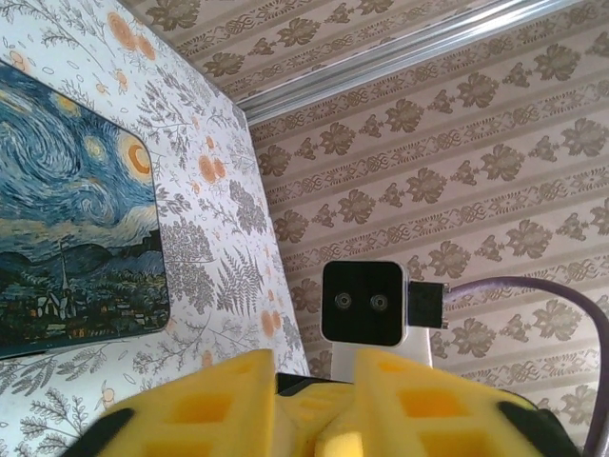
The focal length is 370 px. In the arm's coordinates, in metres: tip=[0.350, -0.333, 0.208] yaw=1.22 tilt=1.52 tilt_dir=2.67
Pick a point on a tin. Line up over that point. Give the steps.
Tin: pixel (67, 218)
Going straight down, the gripper lands: left of the image
Offset right in the image ≈ -0.034 m, after correcting for the viewing angle (in raw pixels, the point is right of the landing spot)
Offset up in the image ≈ 0.089 m
Image right, in the arm's axes = (cos(yaw), sin(yaw)) = (cos(1.22), sin(1.22)) = (0.344, 0.939)
Image up, in the arm's axes = (-sin(yaw), cos(yaw)) = (-0.939, 0.344)
Move = offset right × image right + offset up × image up = -0.034 × (0.344, 0.939) + 0.089 × (-0.939, 0.344) = (-0.095, -0.001) m
Target = tip + move = (0.350, -0.333) + (-0.095, -0.001) = (0.255, -0.334) m
Distance to move = √((-0.095)² + (-0.001)²) = 0.095 m
Lined up before moving (within 0.02 m)? 0.095 ≥ 0.02, so no
